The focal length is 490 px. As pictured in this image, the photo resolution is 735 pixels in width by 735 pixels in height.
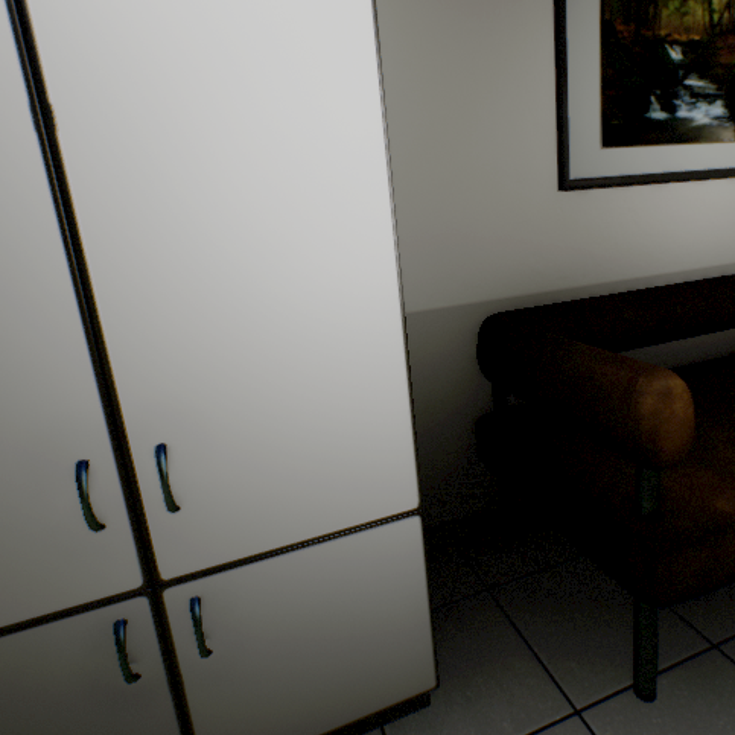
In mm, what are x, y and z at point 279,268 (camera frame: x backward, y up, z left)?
(-994, 205, 175)

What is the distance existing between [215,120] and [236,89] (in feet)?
0.24

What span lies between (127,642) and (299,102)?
3.79ft

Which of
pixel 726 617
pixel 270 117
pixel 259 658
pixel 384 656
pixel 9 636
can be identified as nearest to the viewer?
pixel 270 117

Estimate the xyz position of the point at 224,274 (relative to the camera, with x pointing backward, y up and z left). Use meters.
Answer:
(-0.97, 0.19, 0.28)

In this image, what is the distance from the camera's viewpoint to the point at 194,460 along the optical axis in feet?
3.44

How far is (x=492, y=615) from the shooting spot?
5.58 ft

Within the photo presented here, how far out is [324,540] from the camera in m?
1.17

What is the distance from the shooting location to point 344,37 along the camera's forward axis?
91 centimetres

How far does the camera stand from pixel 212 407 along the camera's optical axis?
1031 mm

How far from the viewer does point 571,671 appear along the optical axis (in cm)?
146

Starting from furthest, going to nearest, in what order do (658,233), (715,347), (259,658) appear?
(715,347)
(658,233)
(259,658)

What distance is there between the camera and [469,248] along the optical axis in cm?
179

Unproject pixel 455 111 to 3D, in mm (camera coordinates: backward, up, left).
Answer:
(-1650, 917, -318)

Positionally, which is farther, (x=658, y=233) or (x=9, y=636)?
(x=658, y=233)

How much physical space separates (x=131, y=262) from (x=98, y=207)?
106 mm

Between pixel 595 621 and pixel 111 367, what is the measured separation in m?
1.62

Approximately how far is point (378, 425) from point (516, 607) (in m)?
1.03

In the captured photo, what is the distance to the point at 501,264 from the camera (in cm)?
184

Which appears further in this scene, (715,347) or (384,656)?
(715,347)

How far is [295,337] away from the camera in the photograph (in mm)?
1037

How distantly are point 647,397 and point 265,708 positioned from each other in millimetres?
1138
